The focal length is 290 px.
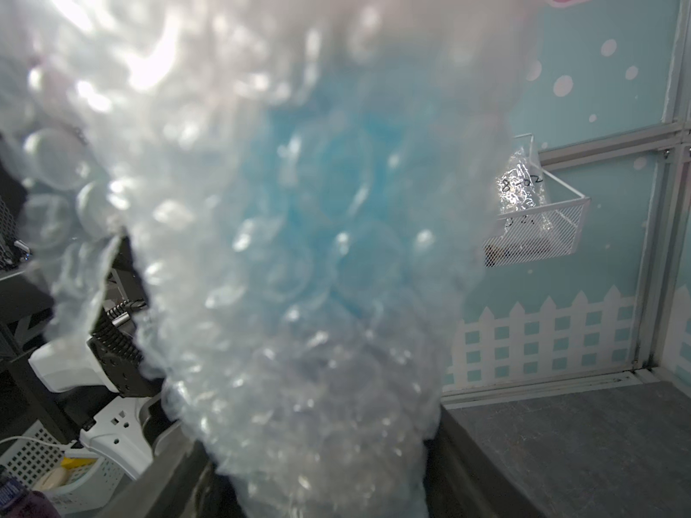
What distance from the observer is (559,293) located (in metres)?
0.618

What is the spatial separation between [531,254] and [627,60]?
330 millimetres

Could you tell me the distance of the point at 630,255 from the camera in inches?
23.26

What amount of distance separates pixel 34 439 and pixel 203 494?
36.23 inches

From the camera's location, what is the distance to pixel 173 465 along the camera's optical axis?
0.061 metres

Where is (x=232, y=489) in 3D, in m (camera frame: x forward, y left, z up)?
(0.071, 0.028, -0.053)

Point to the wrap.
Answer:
[297,292]

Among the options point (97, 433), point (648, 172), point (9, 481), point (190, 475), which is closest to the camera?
point (190, 475)

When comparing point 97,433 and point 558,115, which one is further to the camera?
point 558,115

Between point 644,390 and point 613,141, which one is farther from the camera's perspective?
point 644,390

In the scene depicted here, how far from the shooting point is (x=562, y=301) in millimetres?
624

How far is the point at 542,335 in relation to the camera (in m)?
0.654

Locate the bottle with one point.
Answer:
(319,179)

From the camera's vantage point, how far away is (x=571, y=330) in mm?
650

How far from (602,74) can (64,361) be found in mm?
798

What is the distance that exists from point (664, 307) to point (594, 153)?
1.071 feet

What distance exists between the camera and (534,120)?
0.504 m

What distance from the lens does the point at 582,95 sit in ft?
1.610

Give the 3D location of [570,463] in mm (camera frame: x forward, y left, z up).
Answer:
(494, -350, -299)
